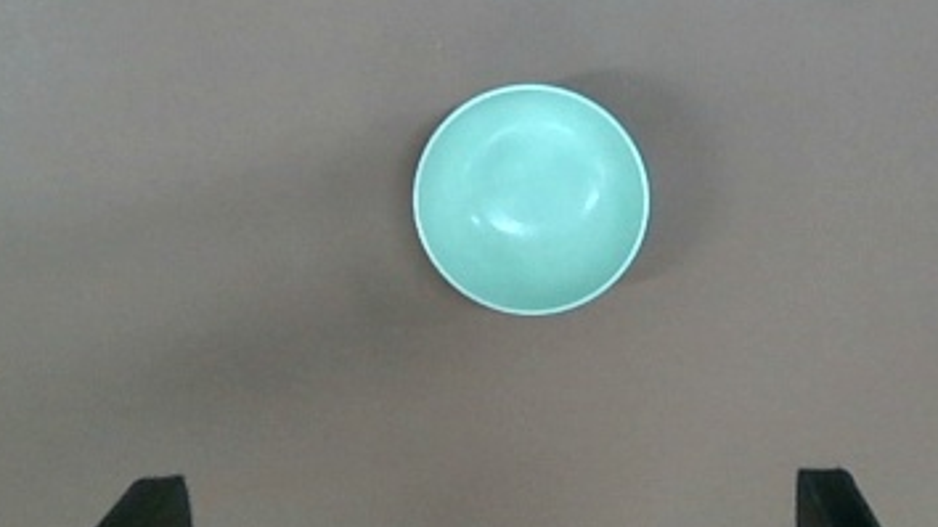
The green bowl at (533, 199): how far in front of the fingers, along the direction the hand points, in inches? Approx. 17.5 in
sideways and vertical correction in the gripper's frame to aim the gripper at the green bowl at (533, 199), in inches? 0.1 in to the left / 1.6 in down
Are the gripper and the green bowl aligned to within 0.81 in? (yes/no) No
